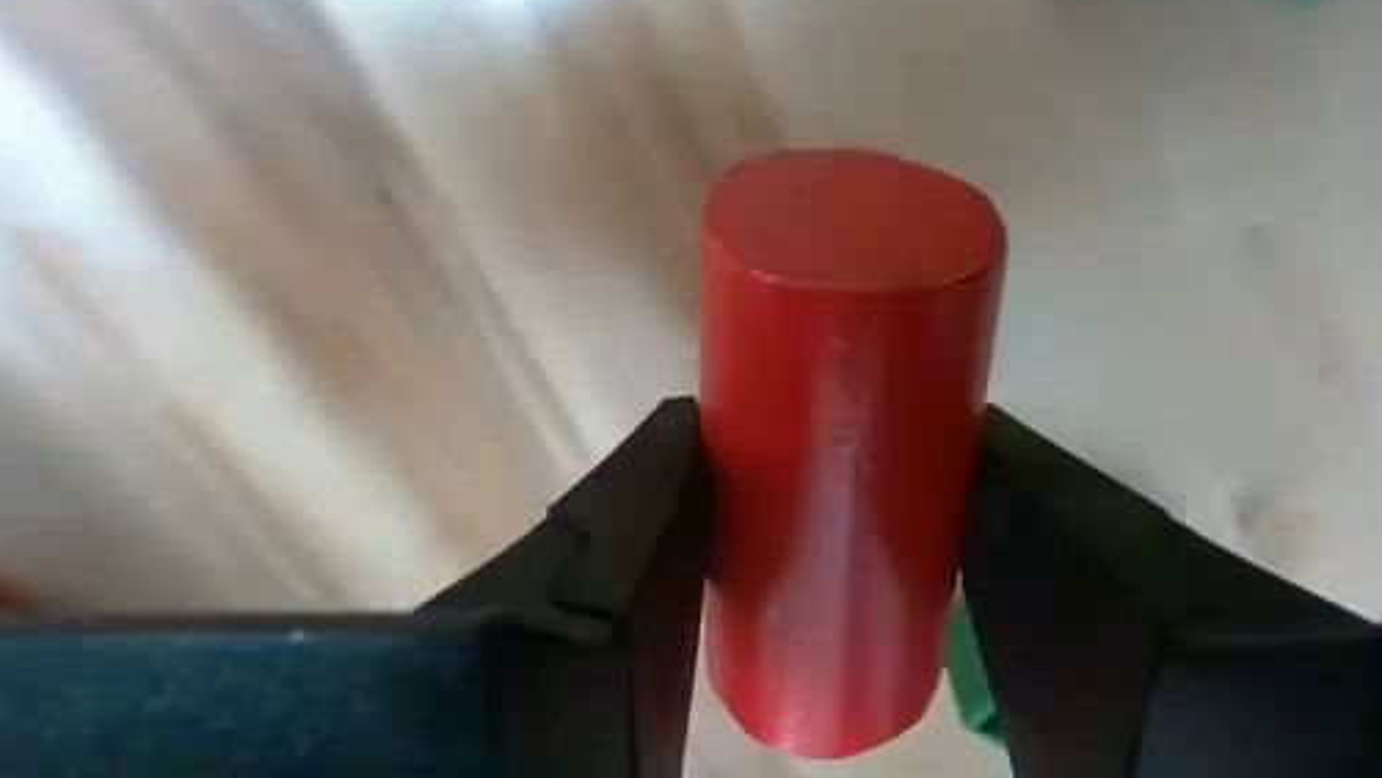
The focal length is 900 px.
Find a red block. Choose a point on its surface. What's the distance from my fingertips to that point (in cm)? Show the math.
Where the fingertips would meet: pixel (835, 445), depth ≈ 11.0 cm
Red block: pixel (848, 448), depth ≈ 7.9 cm
Forward = object depth − fingertip depth = 7.9 − 11.0 = -3.1 cm
Right of the fingertips ≈ -0.2 cm
Down from the fingertips ≈ -0.5 cm
Distance = √(forward² + right² + down²) = √((-3.1)² + (-0.2)² + (-0.5)²) = 3.1 cm
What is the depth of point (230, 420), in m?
0.127
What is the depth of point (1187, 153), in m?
0.117
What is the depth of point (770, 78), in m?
0.110
